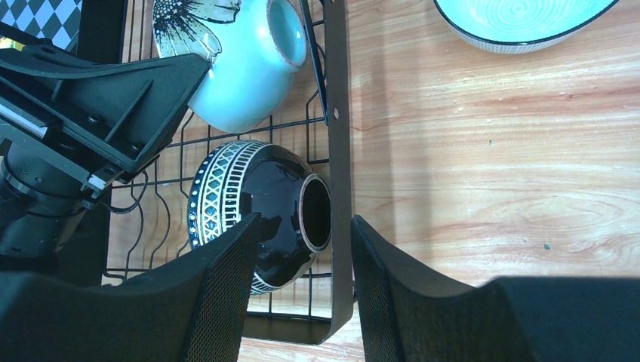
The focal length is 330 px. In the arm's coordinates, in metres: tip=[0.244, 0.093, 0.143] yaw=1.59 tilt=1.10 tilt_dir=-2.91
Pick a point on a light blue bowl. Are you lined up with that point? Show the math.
Light blue bowl: pixel (507, 26)
Going straight down, the gripper lands at: (372, 231)
Offset right in the image ≈ 0.110 m
Offset up in the image ≈ 0.147 m
Image right, in the arm's axes = (cos(yaw), sin(yaw)) = (cos(1.59), sin(1.59)) = (-0.019, 1.000)
Image up, in the arm's axes = (-sin(yaw), cos(yaw)) = (-1.000, -0.019)
Move = offset right × image right + offset up × image up = 0.110 × (-0.019, 1.000) + 0.147 × (-1.000, -0.019) = (-0.149, 0.107) m
Target = tip + move = (0.244, 0.093) + (-0.149, 0.107) = (0.095, 0.200) m
Length of the move = √((-0.149)² + 0.107²) = 0.183 m
Lined up (within 0.02 m)? 0.183 ≥ 0.02, so no
